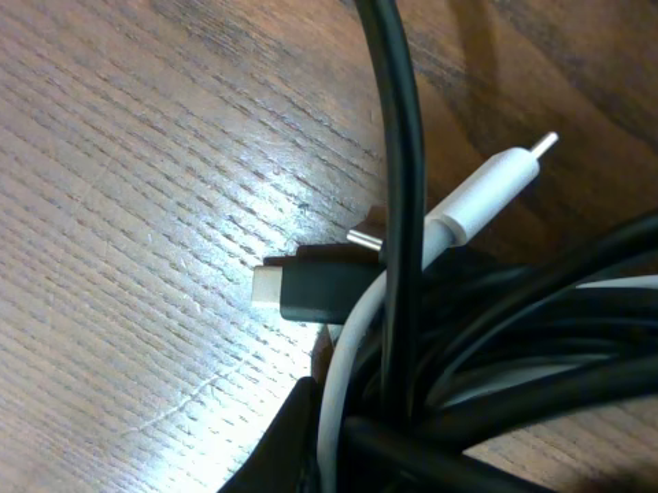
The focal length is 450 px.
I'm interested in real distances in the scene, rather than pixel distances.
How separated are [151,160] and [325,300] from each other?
1.71 inches

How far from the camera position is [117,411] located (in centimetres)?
11.5

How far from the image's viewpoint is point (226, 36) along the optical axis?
7.8 cm

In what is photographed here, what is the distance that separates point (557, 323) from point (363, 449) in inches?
1.51

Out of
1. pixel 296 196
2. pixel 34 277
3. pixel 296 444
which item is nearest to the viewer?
pixel 296 444

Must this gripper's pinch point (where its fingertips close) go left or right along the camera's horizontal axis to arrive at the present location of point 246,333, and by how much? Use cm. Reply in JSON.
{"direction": "left", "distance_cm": 2.4}

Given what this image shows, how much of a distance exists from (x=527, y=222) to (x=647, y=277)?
2.1 centimetres

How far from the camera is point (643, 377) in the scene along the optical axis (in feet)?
0.19

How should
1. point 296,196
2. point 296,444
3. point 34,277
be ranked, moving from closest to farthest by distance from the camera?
point 296,444 < point 296,196 < point 34,277

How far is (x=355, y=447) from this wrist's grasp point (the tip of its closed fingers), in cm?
3.1

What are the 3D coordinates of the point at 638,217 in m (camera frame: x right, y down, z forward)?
(0.049, -0.005, 0.066)

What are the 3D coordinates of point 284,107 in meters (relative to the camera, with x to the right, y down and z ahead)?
(-0.008, -0.025, 0.079)

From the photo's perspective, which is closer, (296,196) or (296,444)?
(296,444)

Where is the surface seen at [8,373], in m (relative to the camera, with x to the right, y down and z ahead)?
(-0.081, 0.032, 0.118)

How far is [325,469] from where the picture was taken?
6.0 centimetres

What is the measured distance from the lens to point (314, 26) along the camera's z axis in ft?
0.24

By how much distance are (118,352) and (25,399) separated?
0.115 ft

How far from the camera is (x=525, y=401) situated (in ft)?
0.20

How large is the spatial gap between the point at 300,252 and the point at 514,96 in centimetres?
4.8

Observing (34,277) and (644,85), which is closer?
(644,85)

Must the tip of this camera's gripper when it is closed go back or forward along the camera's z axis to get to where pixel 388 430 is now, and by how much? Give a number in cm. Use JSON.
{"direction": "back", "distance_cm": 2.7}

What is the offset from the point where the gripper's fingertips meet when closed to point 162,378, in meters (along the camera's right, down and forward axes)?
(-0.045, -0.003, 0.013)

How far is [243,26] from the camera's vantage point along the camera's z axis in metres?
0.08

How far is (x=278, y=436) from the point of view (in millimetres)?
64

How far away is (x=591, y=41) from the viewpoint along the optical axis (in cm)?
6.5

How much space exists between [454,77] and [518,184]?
0.02 meters

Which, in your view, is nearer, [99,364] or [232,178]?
[232,178]
